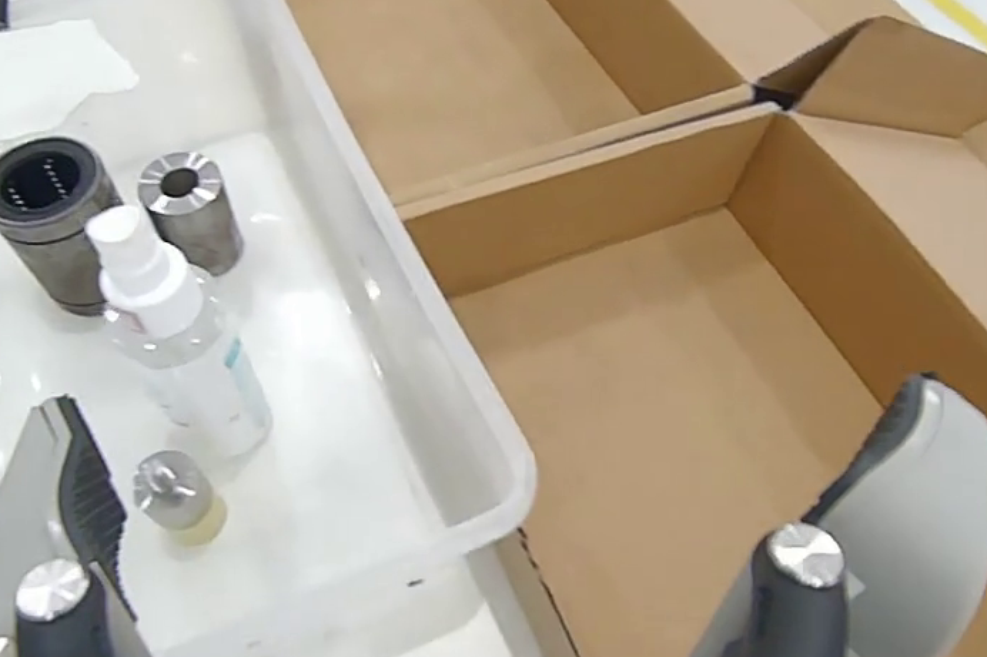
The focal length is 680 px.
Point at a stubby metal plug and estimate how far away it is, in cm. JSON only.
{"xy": [176, 492], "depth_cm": 24.9}
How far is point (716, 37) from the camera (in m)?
0.36
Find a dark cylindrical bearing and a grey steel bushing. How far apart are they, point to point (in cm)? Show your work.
Dark cylindrical bearing: pixel (39, 218), depth ≈ 27.9 cm
Grey steel bushing: pixel (193, 207), depth ≈ 30.8 cm
Difference in the image plane ≈ 5.4 cm
Depth difference = 30.8 - 27.9 = 2.9 cm
Distance = √(difference in the image plane² + depth difference²) = √(5.4² + 2.9²) = 6.1 cm
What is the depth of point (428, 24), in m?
0.45
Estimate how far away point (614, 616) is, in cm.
27.7
